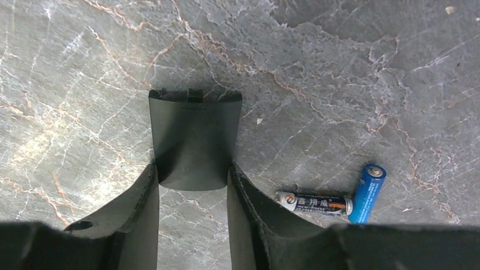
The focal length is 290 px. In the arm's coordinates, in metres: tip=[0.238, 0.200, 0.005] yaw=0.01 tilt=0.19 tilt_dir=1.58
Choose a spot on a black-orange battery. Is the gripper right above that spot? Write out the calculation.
Black-orange battery: at (332, 206)
Spot straight below the gripper: (195, 169)
Offset right in the picture ~ 0.075 m
Offset up in the picture ~ -0.021 m
Picture right, in the arm's axes = (cos(yaw), sin(yaw)) = (cos(0.01), sin(0.01)) = (1.000, 0.010)
Picture up, in the arm's axes = (-sin(yaw), cos(yaw)) = (-0.010, 1.000)
Move = offset right * picture right + offset up * picture up = 0.075 * (1.000, 0.010) + (-0.021) * (-0.010, 1.000) = (0.075, -0.020) m
Goal = tip + move = (0.238, 0.200) + (0.075, -0.020) = (0.313, 0.180) m
Length of the move = sqrt(0.075**2 + (-0.020)**2) = 0.078 m
Lined up (within 0.02 m)? 0.078 >= 0.02, so no
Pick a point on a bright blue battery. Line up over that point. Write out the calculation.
Bright blue battery: at (374, 174)
Spot straight below the gripper: (195, 169)
Offset right in the picture ~ 0.088 m
Offset up in the picture ~ 0.004 m
Picture right, in the arm's axes = (cos(yaw), sin(yaw)) = (cos(0.01), sin(0.01)) = (1.000, 0.010)
Picture up, in the arm's axes = (-sin(yaw), cos(yaw)) = (-0.010, 1.000)
Move = offset right * picture right + offset up * picture up = 0.088 * (1.000, 0.010) + 0.004 * (-0.010, 1.000) = (0.088, 0.005) m
Goal = tip + move = (0.238, 0.200) + (0.088, 0.005) = (0.326, 0.205) m
Length of the move = sqrt(0.088**2 + 0.005**2) = 0.088 m
Lined up already (within 0.02 m)? 0.088 >= 0.02, so no
